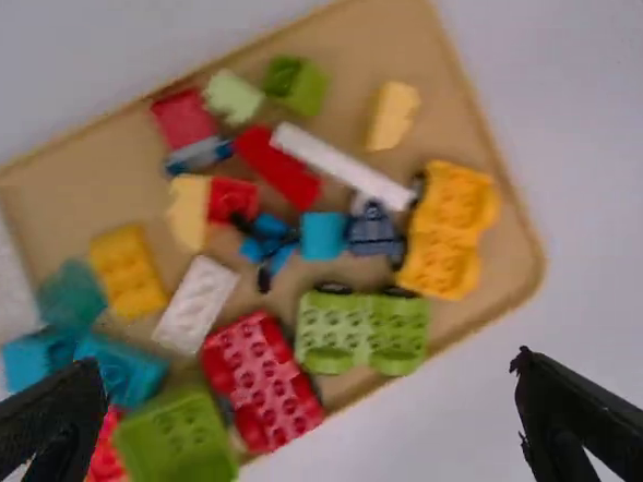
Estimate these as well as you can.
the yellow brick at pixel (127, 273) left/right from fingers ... 12.5 cm to the left
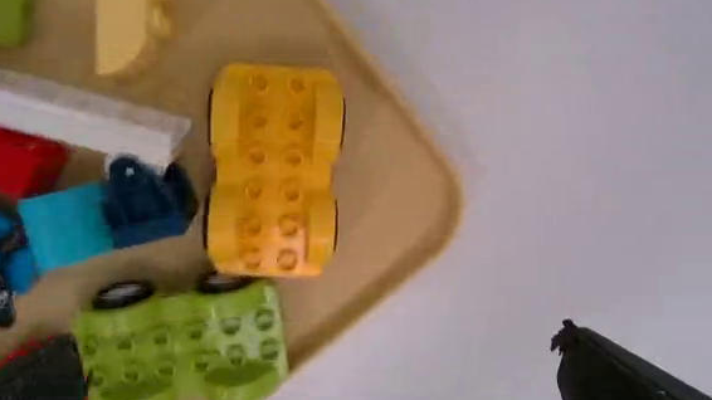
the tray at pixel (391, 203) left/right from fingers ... 3.6 cm to the right
